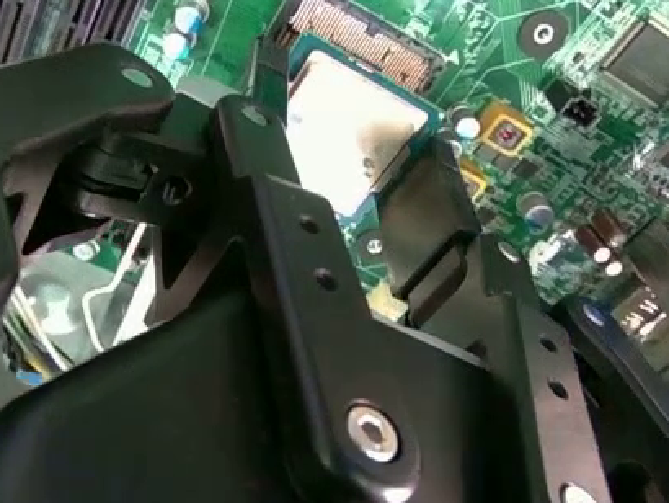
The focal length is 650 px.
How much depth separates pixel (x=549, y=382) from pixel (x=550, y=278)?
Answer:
11.4cm.
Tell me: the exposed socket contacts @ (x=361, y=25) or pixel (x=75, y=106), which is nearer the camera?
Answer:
Pixel (x=75, y=106).
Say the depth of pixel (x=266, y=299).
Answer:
8.0cm.
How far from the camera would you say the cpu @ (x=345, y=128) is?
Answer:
15.3cm.
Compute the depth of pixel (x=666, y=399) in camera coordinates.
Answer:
11.8cm.
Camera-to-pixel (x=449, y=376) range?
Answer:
9.4cm.
